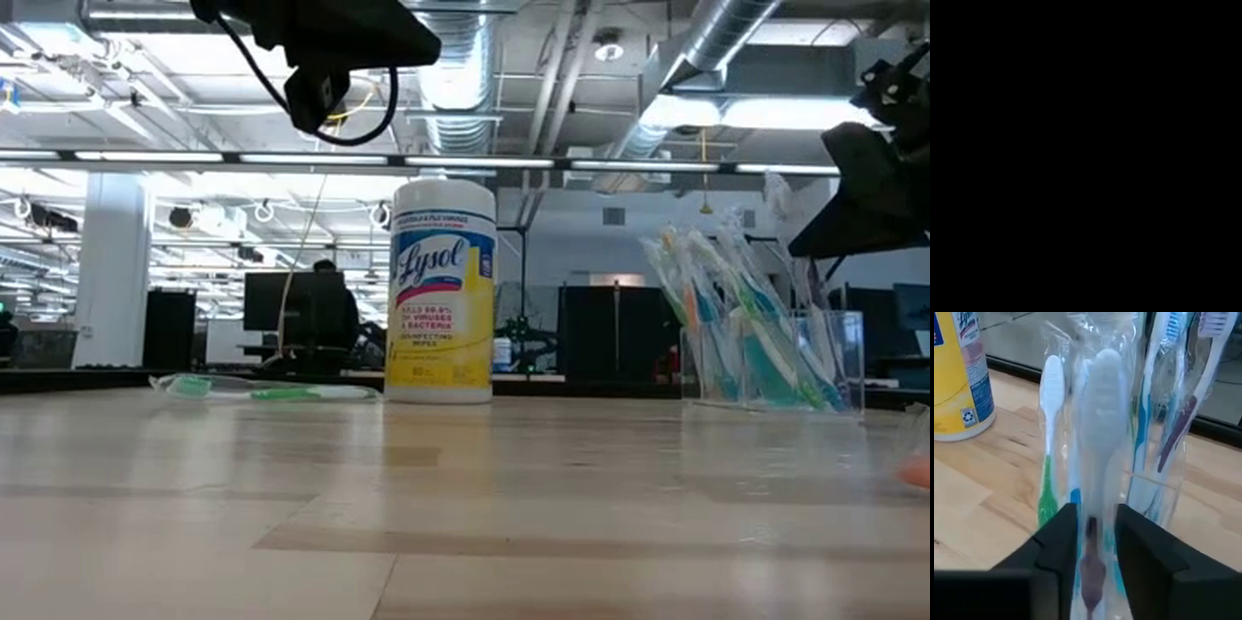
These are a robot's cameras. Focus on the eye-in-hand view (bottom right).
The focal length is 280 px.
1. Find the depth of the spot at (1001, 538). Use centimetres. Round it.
around 25 centimetres
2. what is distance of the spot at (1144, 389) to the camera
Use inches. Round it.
around 8 inches
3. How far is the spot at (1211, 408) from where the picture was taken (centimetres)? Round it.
around 221 centimetres
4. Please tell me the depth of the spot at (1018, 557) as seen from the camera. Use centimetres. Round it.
around 6 centimetres
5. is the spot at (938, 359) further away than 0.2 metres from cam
yes
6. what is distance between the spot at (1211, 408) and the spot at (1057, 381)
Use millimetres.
around 2309 millimetres
